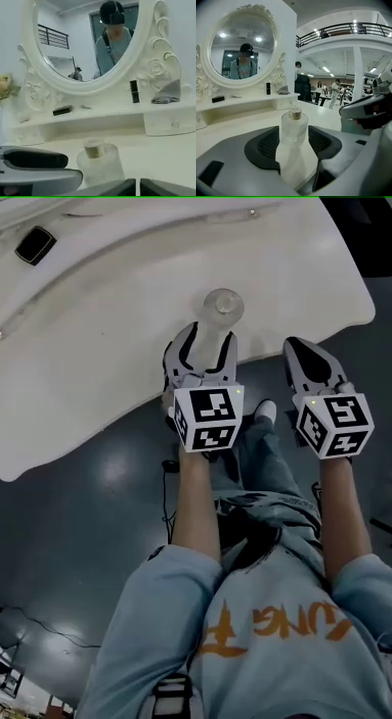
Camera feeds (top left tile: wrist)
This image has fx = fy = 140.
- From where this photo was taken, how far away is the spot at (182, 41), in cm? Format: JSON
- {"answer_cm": 39}
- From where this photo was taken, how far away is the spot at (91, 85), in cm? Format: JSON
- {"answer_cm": 51}
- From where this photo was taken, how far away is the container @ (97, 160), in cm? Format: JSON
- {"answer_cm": 19}
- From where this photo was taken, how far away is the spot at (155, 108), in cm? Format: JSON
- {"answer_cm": 34}
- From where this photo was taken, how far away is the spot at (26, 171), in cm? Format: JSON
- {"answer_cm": 14}
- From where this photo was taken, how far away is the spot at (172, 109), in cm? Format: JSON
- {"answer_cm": 31}
